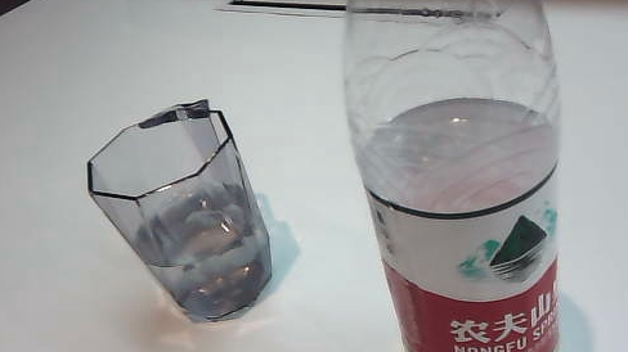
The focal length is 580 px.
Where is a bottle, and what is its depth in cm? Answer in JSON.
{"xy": [452, 93], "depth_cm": 15.3}
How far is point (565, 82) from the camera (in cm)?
42.5
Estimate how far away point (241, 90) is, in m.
0.560
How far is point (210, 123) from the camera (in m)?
0.318
